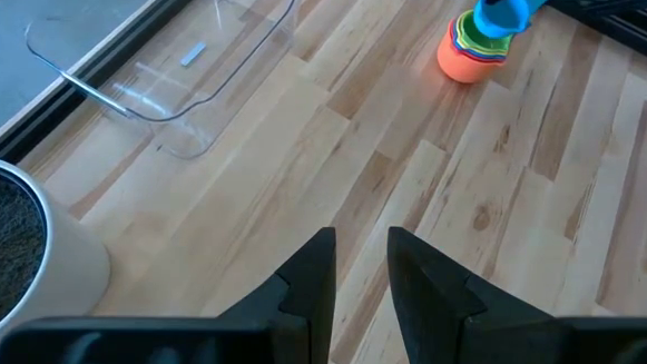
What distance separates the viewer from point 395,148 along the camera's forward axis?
0.45 metres

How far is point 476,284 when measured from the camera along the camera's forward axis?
2.72 inches

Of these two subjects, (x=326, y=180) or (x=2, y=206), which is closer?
(x=2, y=206)

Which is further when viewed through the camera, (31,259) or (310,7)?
(310,7)

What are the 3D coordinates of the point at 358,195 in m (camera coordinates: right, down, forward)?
(0.041, 0.016, 0.422)

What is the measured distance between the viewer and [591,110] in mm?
510

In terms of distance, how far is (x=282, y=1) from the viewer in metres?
0.51

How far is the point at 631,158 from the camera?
1.602 ft

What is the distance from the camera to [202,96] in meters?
0.44

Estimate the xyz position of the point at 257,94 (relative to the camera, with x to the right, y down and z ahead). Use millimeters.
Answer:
(-82, -110, 455)

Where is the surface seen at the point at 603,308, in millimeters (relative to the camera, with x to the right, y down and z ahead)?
(324, 147, 405)

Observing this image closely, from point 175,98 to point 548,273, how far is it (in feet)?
1.61

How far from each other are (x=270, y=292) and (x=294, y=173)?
35.9 cm

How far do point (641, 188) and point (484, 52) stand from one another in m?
0.29

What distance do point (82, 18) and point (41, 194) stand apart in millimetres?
324

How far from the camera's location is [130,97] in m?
0.43

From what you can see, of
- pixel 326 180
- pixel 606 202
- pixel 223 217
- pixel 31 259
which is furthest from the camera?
pixel 606 202

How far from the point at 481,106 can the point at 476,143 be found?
0.06 metres

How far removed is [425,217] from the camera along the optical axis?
42.2cm

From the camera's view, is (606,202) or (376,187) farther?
(606,202)

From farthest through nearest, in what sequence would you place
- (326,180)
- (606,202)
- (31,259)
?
(606,202) → (326,180) → (31,259)

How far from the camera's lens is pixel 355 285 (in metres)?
0.39

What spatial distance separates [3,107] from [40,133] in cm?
5.1
